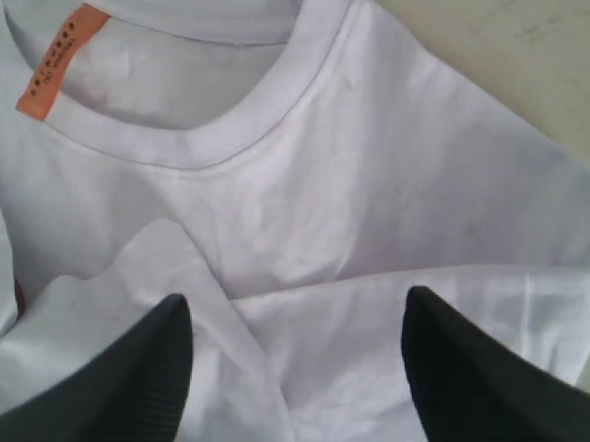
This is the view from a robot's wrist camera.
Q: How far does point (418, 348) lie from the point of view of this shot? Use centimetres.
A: 8.7 centimetres or so.
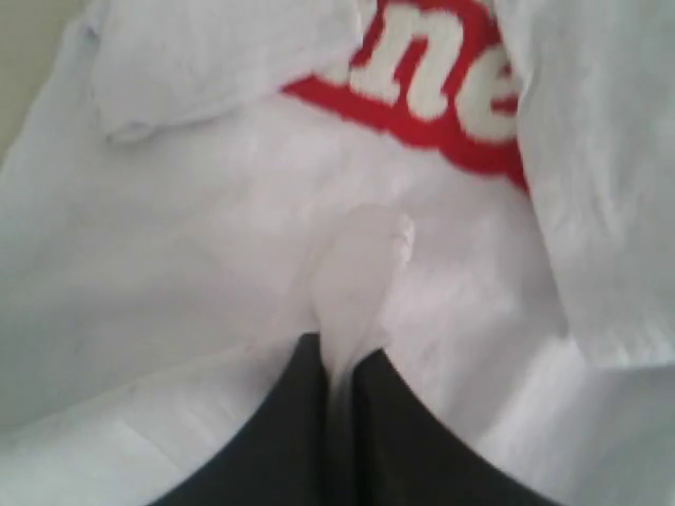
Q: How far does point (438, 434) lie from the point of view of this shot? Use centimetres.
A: 7.6 centimetres or so.
